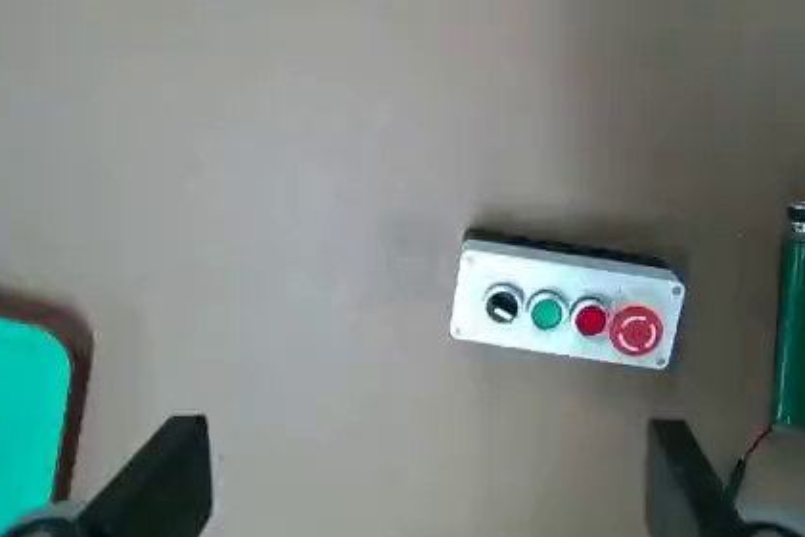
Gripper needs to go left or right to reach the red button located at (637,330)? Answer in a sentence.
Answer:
The red button located at (637,330) is positioned to the gripper's right.
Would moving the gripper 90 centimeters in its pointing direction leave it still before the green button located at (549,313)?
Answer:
no
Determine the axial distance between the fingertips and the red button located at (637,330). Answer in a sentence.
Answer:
The axial distance from the jaws to the red button located at (637,330) is 14.9 inches.
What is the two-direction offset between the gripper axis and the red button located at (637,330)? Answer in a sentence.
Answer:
The gripper should go 4.8 inches to the right and 4.0 inches down.
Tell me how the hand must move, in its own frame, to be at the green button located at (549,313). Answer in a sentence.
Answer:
It's 2.3 inches to the right, 3.6 inches down and 15.3 inches forward.
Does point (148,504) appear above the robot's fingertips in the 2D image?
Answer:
No.
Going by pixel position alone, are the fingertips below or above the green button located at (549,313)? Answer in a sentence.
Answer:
The fingertips appear below the green button located at (549,313) in the image.
